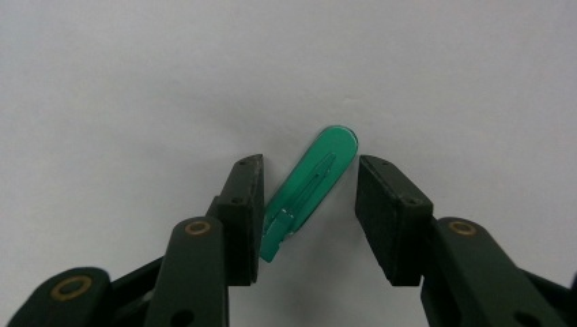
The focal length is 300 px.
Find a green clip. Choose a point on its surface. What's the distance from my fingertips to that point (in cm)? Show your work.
Where the fingertips would meet: pixel (311, 180), depth ≈ 11.2 cm
Green clip: pixel (309, 191), depth ≈ 10.7 cm
Ahead = object depth − fingertip depth = 10.7 − 11.2 = -0.5 cm
Right of the fingertips ≈ -0.1 cm
Down from the fingertips ≈ 0.4 cm
Total distance = √(ahead² + right² + down²) = √((-0.5)² + (-0.1)² + 0.4²) = 0.6 cm
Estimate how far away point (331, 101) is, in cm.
10.5
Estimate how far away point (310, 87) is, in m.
0.105
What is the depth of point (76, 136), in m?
0.107
